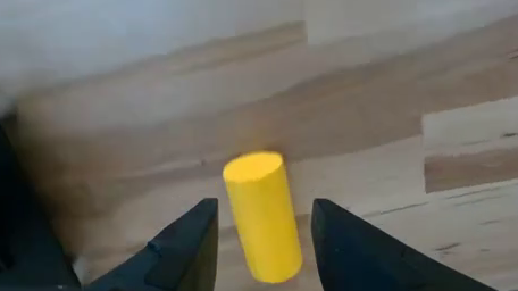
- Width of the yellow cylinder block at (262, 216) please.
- 3 cm.
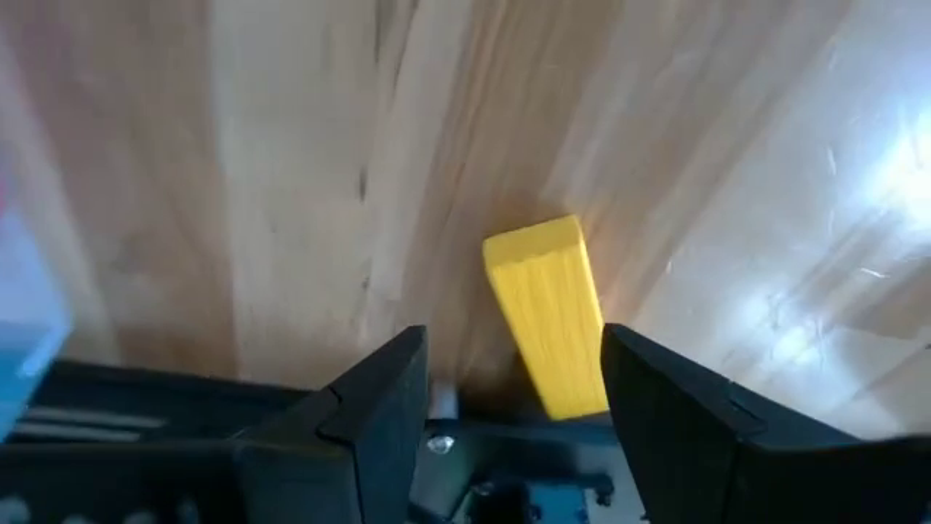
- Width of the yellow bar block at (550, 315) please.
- 3 cm.
